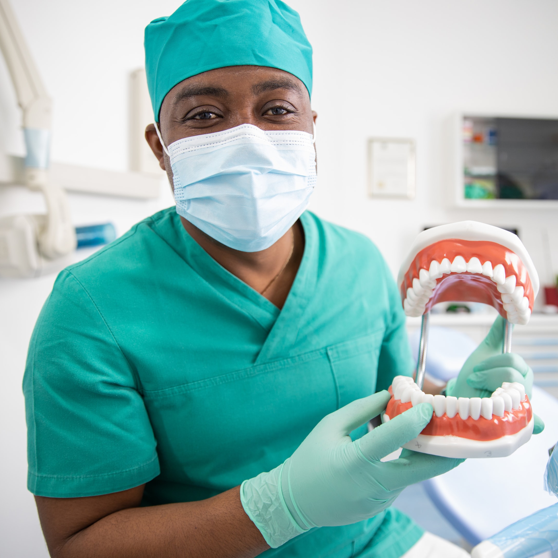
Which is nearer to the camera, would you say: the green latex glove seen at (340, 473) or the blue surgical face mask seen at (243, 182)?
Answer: green latex glove
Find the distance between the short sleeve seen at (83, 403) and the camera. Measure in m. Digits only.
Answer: 0.553
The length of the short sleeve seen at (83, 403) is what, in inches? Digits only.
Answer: 8.8
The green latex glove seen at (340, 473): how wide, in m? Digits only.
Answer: 0.095
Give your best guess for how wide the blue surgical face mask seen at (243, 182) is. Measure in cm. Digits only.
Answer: 15.3
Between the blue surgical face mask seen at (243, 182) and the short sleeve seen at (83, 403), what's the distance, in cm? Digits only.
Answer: 27.7
